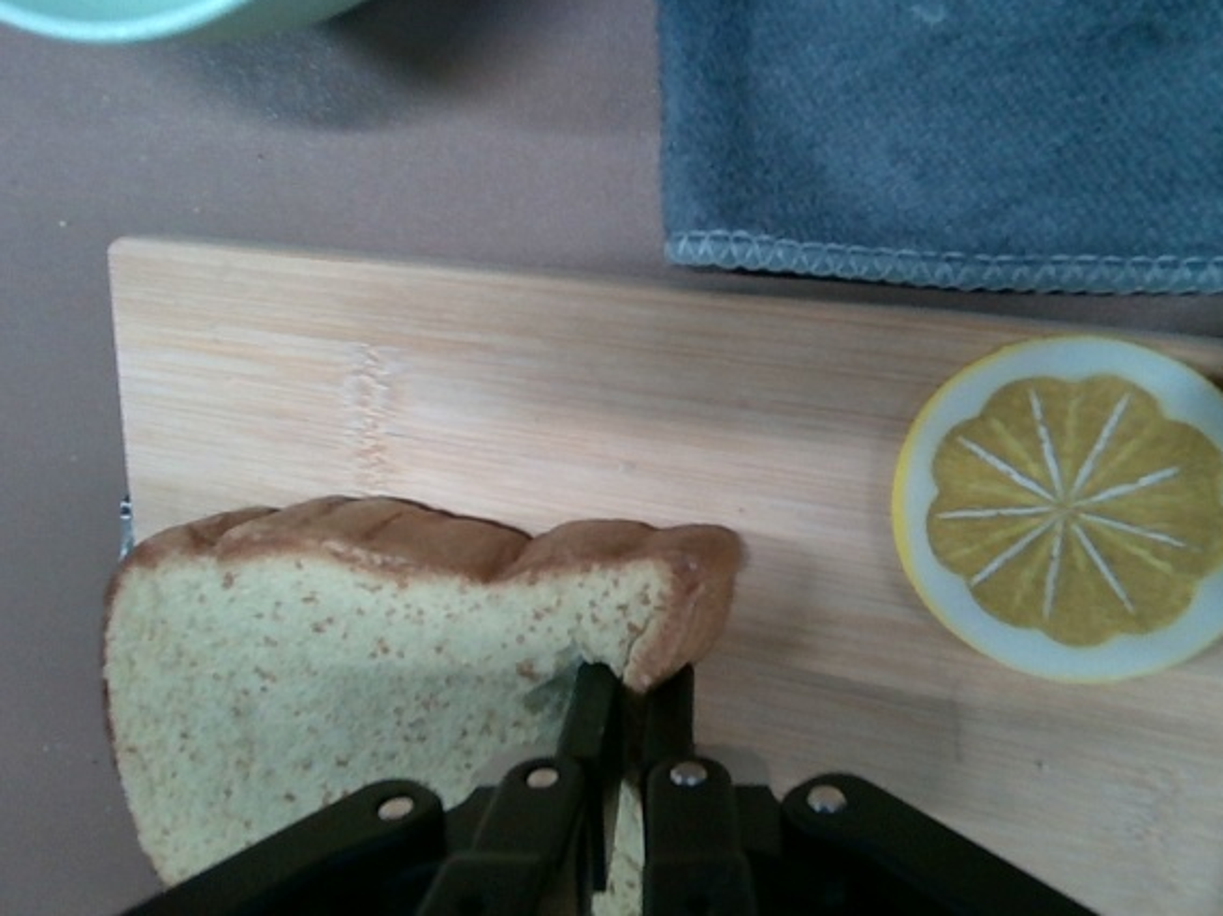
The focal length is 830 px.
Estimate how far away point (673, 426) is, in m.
0.155
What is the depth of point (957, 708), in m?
0.150
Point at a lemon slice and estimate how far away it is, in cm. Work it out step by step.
Pixel: (1086, 497)
Edges: (1085, 336), (1085, 680)
Size in pixels = 680 - 336 = 344 px
Physical size ≈ 5.8 cm
Distance from the camera = focal length * physical size / size in pixels = 830 * 5.8 / 344 = 14.0 cm
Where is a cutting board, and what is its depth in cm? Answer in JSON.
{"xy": [531, 401], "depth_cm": 16.3}
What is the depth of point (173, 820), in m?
0.188
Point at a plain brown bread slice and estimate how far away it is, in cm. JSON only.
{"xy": [308, 652], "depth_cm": 16.6}
